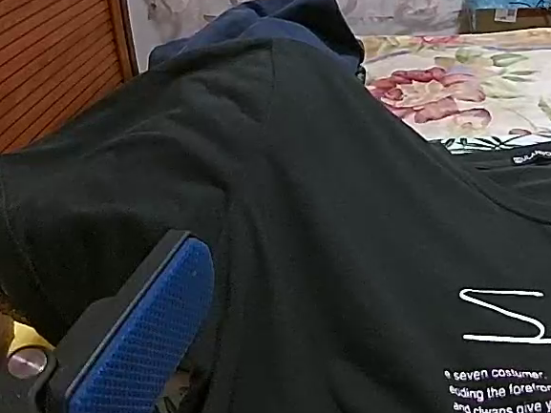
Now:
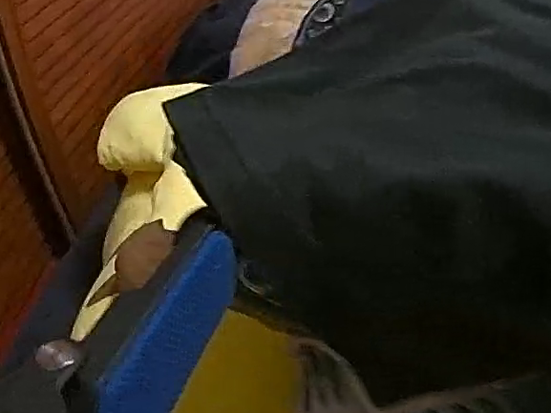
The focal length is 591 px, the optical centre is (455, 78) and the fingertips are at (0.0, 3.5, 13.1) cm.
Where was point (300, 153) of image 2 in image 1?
[31, 199]
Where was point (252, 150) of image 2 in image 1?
[8, 198]
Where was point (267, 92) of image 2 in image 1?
[36, 157]
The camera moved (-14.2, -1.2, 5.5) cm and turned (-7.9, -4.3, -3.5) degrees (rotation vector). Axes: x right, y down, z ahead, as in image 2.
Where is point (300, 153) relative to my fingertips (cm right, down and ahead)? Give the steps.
Match in image 1: (31, 199)
Lens distortion: too large to triangulate
Estimated depth ≈ 20.7 cm
Right of the camera ≈ -5.6 cm
Down from the camera ≈ 2.7 cm
Offset = (right, down, depth) - fingertips = (-5.6, 2.7, 20.7) - (0.0, 3.5, 13.1) = (-5.6, -0.8, 7.6) cm
If I closed now, would that point be between the fingertips? no
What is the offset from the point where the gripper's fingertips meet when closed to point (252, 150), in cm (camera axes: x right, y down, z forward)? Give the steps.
Match in image 1: (8, 198)
Lens distortion: too large to triangulate
Estimated depth ≈ 20.7 cm
Right of the camera ≈ -7.5 cm
Down from the camera ≈ 2.7 cm
Offset = (right, down, depth) - fingertips = (-7.5, 2.7, 20.7) - (0.0, 3.5, 13.1) = (-7.5, -0.8, 7.6) cm
If I closed now, would that point be between the fingertips? no
